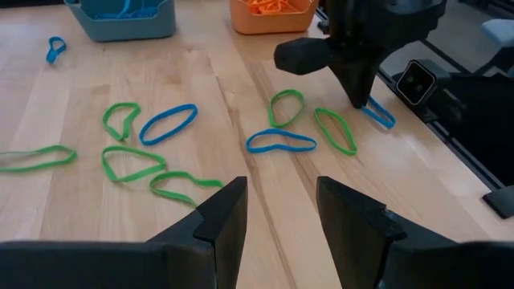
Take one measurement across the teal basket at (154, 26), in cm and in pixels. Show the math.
Real size ≈ 13.7 cm
Edges: (78, 20), (174, 20)
Size in the image = 174 - 78 = 96 px
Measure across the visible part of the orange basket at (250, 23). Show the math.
Real size ≈ 13.7 cm
Edges: (231, 17), (312, 17)
Size in the image = 312 - 231 = 81 px
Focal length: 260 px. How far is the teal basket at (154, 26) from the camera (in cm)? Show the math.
Distance = focal length × real size / size in the image = 260 × 13.7 / 96 = 37.1 cm
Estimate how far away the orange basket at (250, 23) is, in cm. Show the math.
Distance = focal length × real size / size in the image = 260 × 13.7 / 81 = 44.0 cm
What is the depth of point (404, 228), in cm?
6.4
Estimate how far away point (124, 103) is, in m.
0.32
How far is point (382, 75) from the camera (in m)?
0.39
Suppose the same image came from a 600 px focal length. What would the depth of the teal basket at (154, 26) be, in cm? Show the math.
Distance = focal length × real size / size in the image = 600 × 13.7 / 96 = 85.6 cm
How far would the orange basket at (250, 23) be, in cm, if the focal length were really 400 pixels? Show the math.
Distance = focal length × real size / size in the image = 400 × 13.7 / 81 = 67.7 cm
